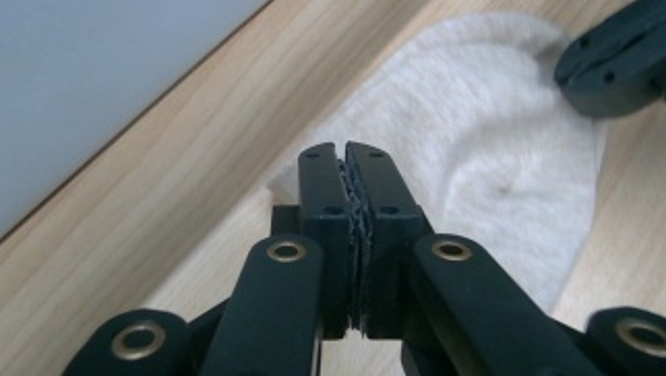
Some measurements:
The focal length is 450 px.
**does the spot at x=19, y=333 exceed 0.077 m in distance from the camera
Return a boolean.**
True

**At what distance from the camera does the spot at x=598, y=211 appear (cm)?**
Around 15.5 cm.

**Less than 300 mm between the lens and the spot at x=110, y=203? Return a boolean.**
True

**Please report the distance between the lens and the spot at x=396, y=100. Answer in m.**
I'd say 0.131 m.

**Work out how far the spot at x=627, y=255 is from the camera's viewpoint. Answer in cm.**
15.1 cm from the camera.

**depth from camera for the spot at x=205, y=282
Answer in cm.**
About 13.0 cm.

